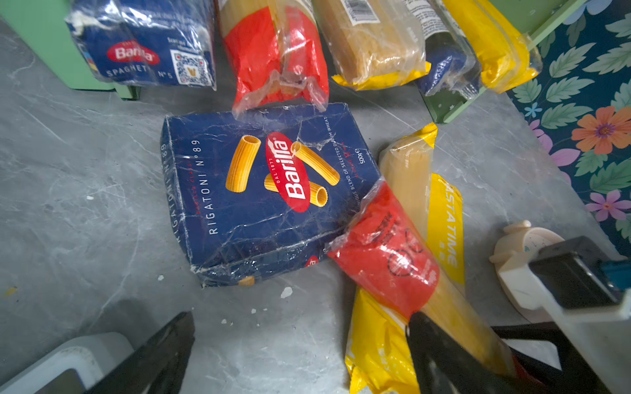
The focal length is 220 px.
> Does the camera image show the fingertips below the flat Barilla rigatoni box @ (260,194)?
yes
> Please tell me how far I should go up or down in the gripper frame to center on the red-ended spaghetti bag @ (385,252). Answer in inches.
1.0 in down
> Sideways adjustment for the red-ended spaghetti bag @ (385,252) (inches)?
2.6 in to the right
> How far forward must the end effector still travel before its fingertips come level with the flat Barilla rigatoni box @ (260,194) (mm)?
117 mm
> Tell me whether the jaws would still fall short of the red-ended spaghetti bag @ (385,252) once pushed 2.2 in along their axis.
yes
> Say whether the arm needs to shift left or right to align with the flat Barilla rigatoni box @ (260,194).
left
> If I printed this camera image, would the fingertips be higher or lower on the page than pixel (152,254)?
lower
